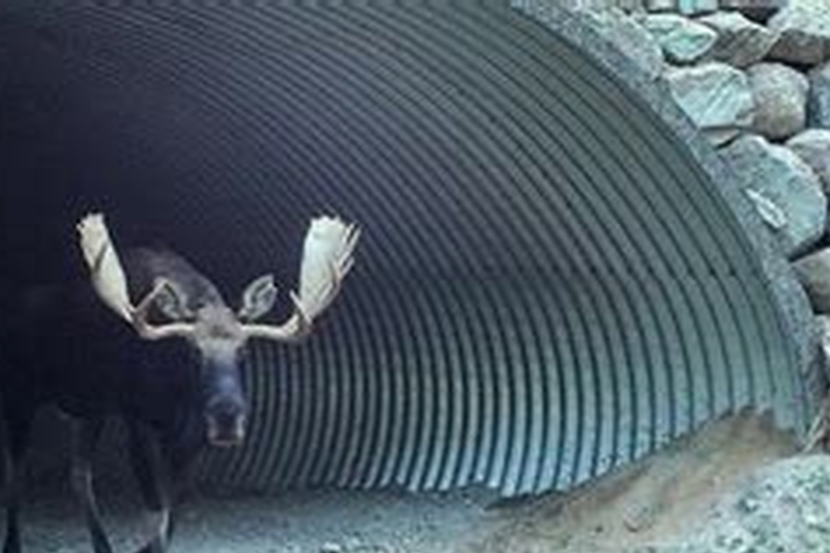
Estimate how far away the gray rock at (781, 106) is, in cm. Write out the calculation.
Endpoints: (776, 62), (776, 140)
Real size ≈ 32.6 cm
Size in the image = 140 - 62 = 78 px
Focal length ≈ 2390 px
Distance from the camera = focal length · real size / size in the image = 2390 · 32.6 / 78 = 998.9 cm
